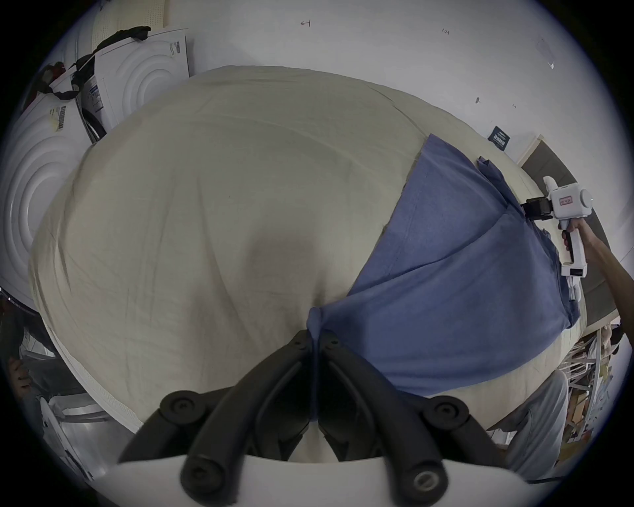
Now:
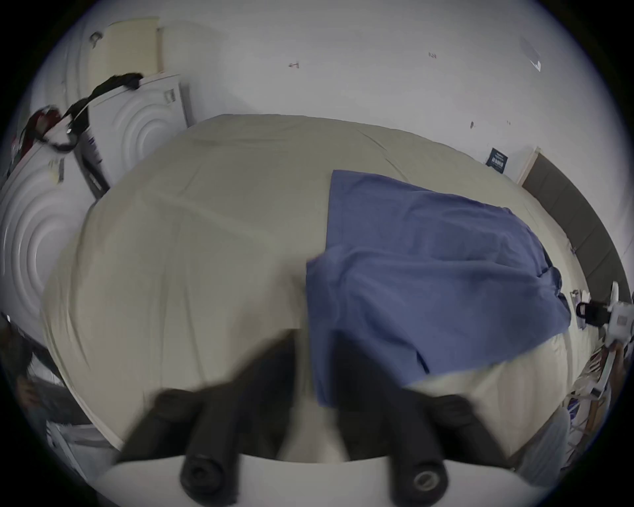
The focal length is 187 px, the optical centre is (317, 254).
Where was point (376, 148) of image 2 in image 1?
[386, 98]
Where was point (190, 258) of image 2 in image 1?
[211, 151]
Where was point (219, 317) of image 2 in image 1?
[245, 190]
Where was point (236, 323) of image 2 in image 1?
[265, 195]
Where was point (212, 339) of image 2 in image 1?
[236, 210]
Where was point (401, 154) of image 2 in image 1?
[409, 107]
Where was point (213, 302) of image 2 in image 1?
[238, 180]
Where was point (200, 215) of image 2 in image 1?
[220, 124]
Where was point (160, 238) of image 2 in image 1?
[175, 143]
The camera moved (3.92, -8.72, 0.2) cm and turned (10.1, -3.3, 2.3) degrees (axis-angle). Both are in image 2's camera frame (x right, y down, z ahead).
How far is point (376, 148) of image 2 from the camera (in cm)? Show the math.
In image 1: (386, 98)
Lens distortion: too large to triangulate
Depth by eye ≈ 45.9 cm
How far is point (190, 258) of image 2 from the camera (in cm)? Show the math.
In image 1: (211, 151)
Lens distortion: too large to triangulate
Depth by eye ≈ 19.7 cm
